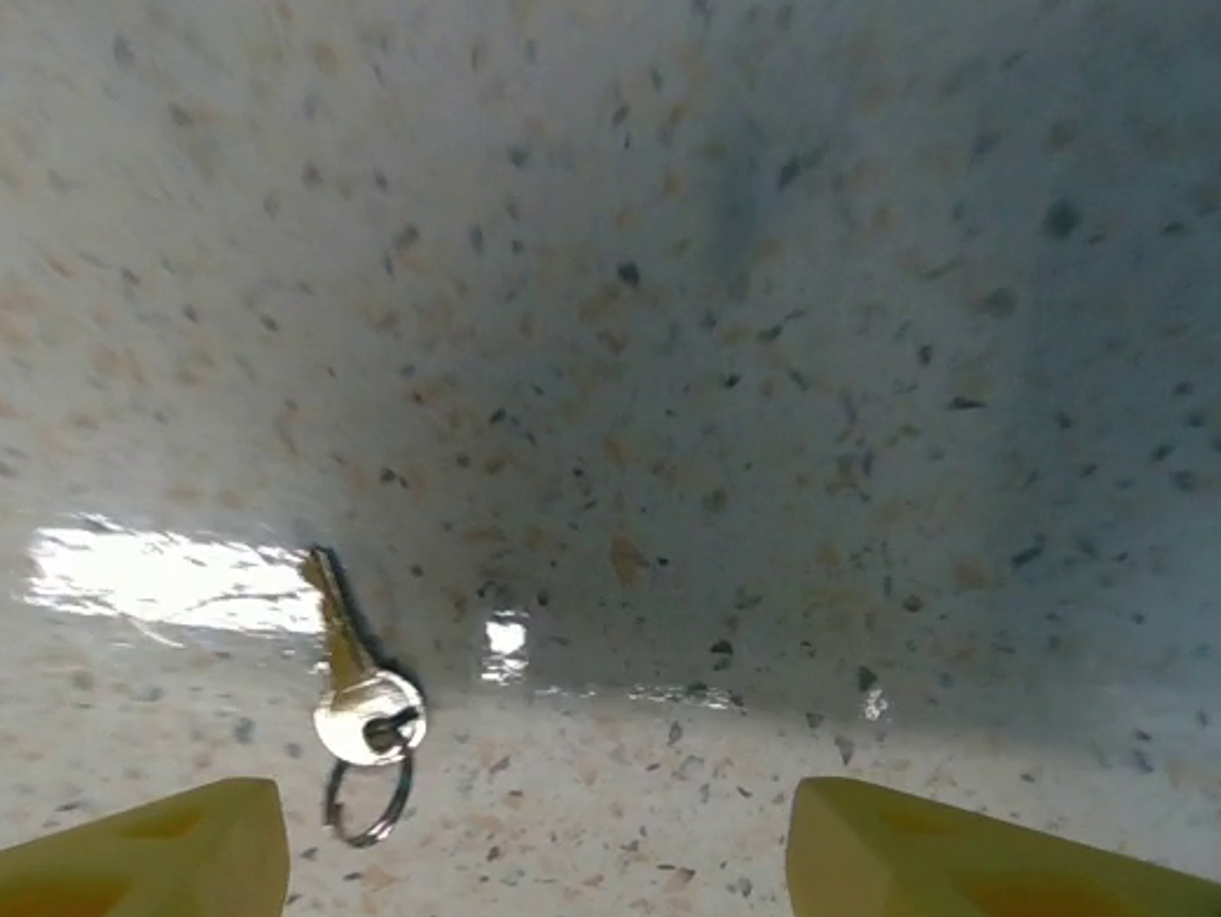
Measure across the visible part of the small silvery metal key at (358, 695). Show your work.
Real size ≈ 1.3 cm
Opposite edges: (322, 698), (417, 691)
Size in the image = √((417 − 322)² + (698 − 691)²) = 95 px
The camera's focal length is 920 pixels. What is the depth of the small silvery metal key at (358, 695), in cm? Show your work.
Distance from the camera = focal length × real size ÷ size in the image = 920 × 1.3 ÷ 95 = 12.6 cm
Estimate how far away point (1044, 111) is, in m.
0.095
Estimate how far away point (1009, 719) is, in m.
0.114
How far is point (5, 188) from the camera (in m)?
0.108
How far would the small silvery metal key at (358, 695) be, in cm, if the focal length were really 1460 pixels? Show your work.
Distance from the camera = focal length × real size ÷ size in the image = 1460 × 1.3 ÷ 95 = 20.0 cm
